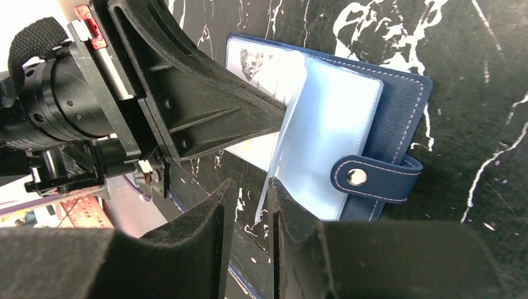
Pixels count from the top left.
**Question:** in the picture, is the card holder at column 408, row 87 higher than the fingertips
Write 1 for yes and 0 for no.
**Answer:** 1.

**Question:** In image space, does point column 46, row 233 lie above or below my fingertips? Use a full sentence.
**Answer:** In the picture, point column 46, row 233 is below the fingertips.

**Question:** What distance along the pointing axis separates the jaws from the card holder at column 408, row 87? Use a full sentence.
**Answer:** Depth-wise, along the approach, the card holder at column 408, row 87 lies in front of the fingers by 2.9 cm.

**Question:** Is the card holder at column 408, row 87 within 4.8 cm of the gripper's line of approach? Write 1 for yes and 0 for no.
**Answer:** 0

